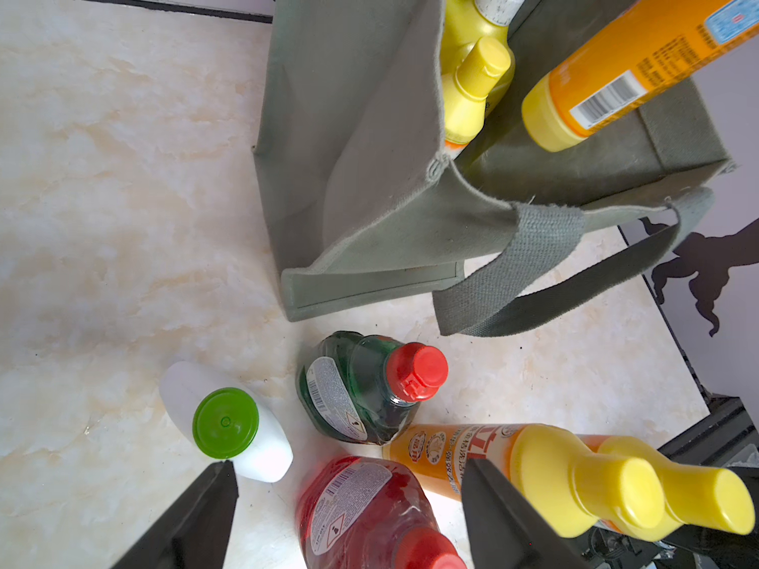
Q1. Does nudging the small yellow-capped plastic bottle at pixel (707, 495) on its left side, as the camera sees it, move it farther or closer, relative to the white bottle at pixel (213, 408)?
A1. farther

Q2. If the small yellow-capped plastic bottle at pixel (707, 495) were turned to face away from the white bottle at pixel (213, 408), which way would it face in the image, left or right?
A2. right

